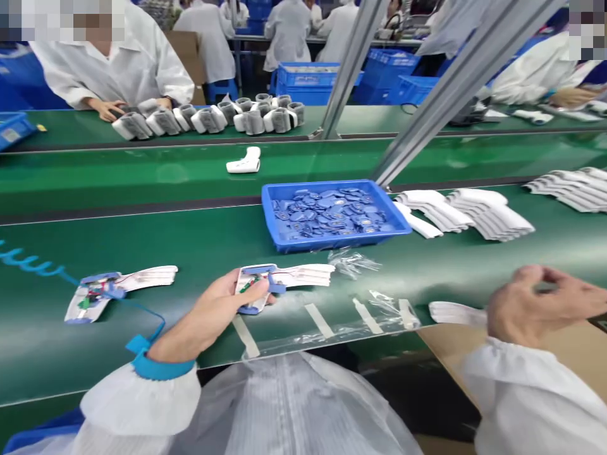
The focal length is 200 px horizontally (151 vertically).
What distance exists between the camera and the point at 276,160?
810 millimetres

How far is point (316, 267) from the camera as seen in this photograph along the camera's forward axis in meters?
0.30

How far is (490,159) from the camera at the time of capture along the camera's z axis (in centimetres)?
179.2

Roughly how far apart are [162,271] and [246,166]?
38.2 cm

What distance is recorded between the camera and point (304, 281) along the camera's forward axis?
0.30 m

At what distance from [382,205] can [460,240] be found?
8.24 inches

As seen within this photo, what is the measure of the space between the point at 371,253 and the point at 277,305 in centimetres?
22.1

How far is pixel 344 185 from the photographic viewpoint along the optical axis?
1.466ft

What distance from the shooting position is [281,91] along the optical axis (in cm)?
153.8

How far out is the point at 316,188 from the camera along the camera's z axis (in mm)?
434

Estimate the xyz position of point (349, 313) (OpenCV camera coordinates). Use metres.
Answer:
(0.070, 0.182, 0.335)

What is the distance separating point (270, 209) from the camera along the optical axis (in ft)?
1.17

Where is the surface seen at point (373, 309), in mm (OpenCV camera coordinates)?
(109, 176, 346)

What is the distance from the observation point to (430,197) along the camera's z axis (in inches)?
20.09

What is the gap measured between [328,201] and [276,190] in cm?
11.7

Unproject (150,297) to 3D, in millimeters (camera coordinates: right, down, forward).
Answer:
(-246, 151, 284)
